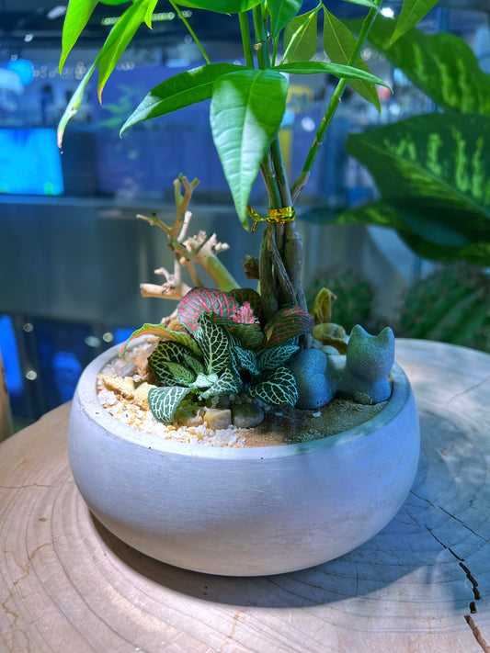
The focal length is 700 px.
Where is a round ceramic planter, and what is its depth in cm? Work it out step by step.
Position in the image: (243, 488)
Endpoints: (77, 485), (408, 490)
Apparent span = sqrt((408 - 77)**2 + (490 - 485)**2) = 331 px
Real span ~ 19.3 cm
Depth = focal length * real span / apparent span = 700 * 19.3 / 331 = 40.8 cm
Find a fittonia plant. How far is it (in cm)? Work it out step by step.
Position in the image: (225, 351)
Endpoints: (150, 367), (310, 331)
Apparent span = sqrt((310 - 150)**2 + (367 - 331)**2) = 164 px
Real span ~ 11.0 cm
Depth = focal length * real span / apparent span = 700 * 11.0 / 164 = 47.0 cm
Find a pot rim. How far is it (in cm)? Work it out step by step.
Position in the image: (230, 453)
Endpoints: (78, 406), (395, 417)
Apparent span = sqrt((395 - 78)**2 + (417 - 406)**2) = 317 px
Real span ~ 19.4 cm
Depth = focal length * real span / apparent span = 700 * 19.4 / 317 = 42.8 cm
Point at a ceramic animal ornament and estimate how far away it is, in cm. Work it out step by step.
Position in the image: (364, 366)
Endpoints: (352, 397), (386, 327)
Apparent span = sqrt((386 - 352)**2 + (397 - 327)**2) = 78 px
Real span ~ 5.2 cm
Depth = focal length * real span / apparent span = 700 * 5.2 / 78 = 46.7 cm
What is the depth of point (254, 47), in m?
0.43
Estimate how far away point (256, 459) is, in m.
0.40
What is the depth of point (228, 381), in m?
0.45
